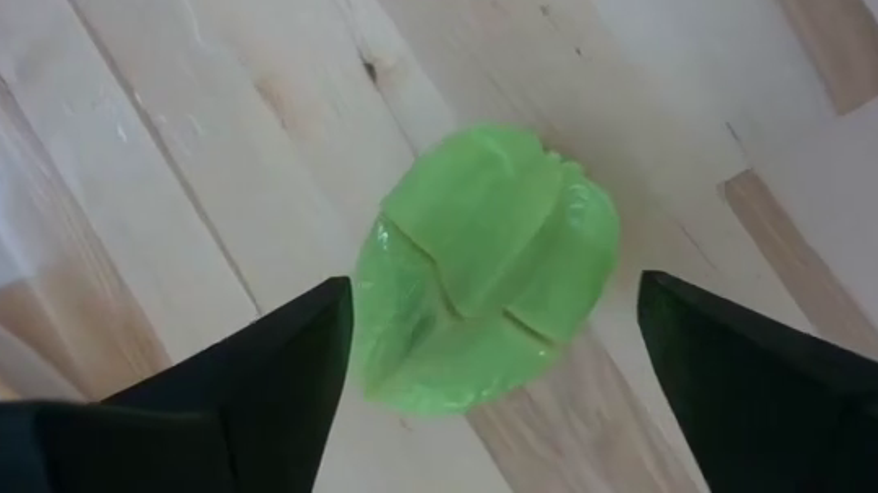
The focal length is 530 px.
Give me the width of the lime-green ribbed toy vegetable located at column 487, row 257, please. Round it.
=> 5 centimeters
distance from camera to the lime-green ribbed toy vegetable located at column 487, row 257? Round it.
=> 11 centimeters
